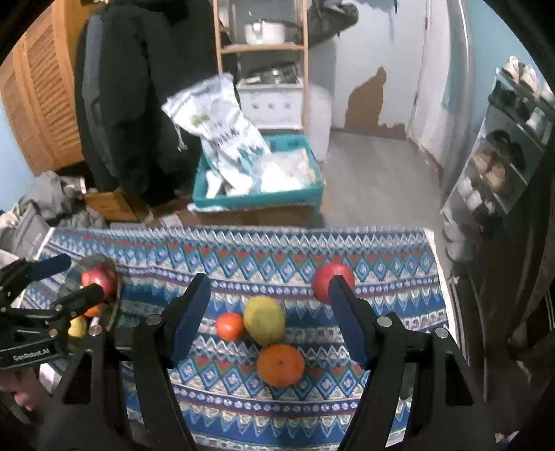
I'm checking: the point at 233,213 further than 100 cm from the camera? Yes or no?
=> No
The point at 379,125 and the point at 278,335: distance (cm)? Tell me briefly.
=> I'd say 173.6 cm.
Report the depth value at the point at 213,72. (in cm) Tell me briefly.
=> The point at 213,72 sits about 56.9 cm away.
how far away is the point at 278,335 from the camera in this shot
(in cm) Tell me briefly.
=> I'd estimate 27.7 cm.
